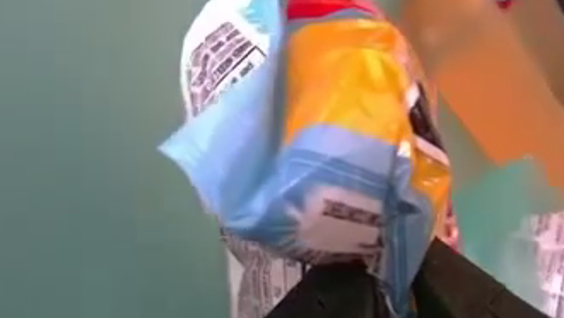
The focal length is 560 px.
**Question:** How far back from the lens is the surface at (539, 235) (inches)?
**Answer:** 9.6 inches.

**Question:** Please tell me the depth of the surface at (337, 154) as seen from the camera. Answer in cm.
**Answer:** 7.8 centimetres.

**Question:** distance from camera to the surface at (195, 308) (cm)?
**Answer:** 18.3 centimetres.

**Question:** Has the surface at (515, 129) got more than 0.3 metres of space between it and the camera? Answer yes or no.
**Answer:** Yes.

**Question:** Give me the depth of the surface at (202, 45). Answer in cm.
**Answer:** 10.2 centimetres.

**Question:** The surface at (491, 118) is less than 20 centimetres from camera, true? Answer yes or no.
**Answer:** No.

